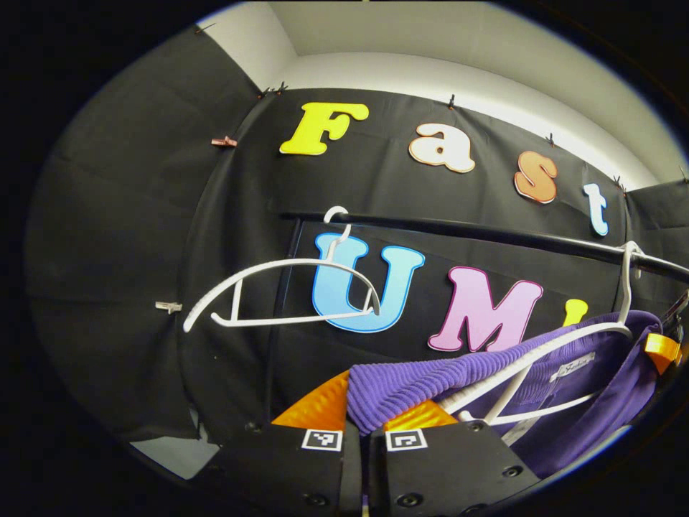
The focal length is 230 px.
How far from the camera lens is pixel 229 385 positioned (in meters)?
0.709

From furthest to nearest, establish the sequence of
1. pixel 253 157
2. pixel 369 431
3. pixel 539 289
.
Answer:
pixel 253 157, pixel 539 289, pixel 369 431

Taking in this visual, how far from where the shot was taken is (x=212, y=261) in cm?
78.0

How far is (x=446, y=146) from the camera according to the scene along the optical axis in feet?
2.338

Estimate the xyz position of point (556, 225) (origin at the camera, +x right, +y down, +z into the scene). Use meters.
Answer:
(0.783, -0.148, 0.573)

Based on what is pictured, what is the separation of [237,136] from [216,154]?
0.548ft

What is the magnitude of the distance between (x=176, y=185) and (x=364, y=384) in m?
0.960

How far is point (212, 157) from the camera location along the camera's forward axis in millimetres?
806

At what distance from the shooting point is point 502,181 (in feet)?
2.142

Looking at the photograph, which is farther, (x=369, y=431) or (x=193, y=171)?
(x=193, y=171)

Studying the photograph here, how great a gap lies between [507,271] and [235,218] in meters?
0.992

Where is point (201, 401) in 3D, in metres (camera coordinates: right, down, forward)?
(-0.688, 0.733, 0.703)

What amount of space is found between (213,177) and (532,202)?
1290 millimetres

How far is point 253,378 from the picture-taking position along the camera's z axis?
70.8cm

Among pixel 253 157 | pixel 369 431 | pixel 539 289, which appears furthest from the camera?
pixel 253 157

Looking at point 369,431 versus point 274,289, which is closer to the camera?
point 369,431

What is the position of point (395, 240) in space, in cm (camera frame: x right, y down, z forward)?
(15.8, -6.5, 69.5)

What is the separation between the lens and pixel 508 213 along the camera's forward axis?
0.631 meters

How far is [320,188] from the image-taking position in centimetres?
76.3

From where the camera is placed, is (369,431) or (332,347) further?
(332,347)

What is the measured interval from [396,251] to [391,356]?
0.374 meters

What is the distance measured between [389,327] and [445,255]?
0.303 meters

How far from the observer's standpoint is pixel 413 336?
642mm
